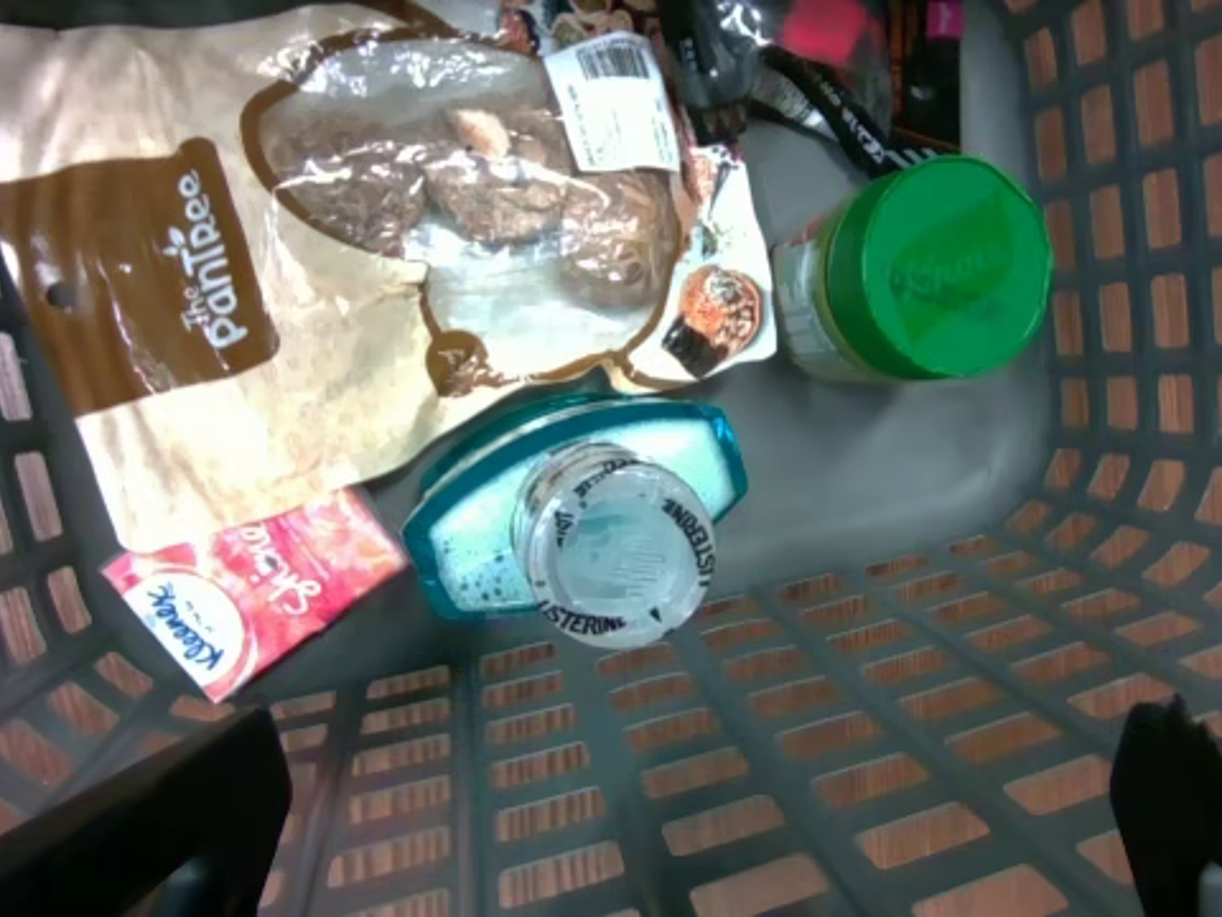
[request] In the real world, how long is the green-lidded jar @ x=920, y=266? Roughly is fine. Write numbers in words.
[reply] nine centimetres
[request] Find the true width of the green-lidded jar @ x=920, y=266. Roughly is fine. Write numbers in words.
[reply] six centimetres
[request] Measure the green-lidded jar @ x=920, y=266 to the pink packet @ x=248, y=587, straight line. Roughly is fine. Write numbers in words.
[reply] twenty-two centimetres
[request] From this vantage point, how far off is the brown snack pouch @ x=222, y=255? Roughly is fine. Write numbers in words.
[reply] twenty-four centimetres
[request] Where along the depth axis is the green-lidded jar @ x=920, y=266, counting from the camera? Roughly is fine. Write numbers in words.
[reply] twenty-four centimetres
